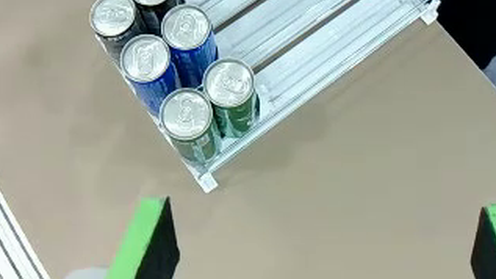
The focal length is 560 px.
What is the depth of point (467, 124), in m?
0.697
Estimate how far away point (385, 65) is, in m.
0.718
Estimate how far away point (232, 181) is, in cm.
65.0
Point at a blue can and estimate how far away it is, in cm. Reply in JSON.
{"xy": [147, 66], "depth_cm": 54.6}
